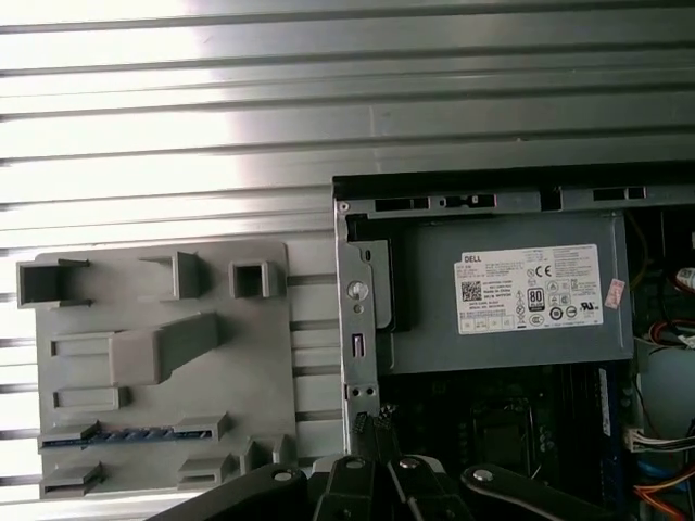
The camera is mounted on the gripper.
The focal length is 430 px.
Seen from the camera, which is farther off, the point at (670, 382) or the point at (665, 312)?
point at (670, 382)
Of the point at (569, 46) and the point at (445, 187), which sits deeper in the scene?
point at (569, 46)
For my depth test, please say which of the point at (242, 420) and the point at (662, 208) is the farther object.
point at (242, 420)
what depth is the ram at (128, 435) at
In cm, please. Just the number.
35.5
Using depth, how far is the point at (608, 83) from the ram at (128, 435) (cm)? Just the number.
52.2
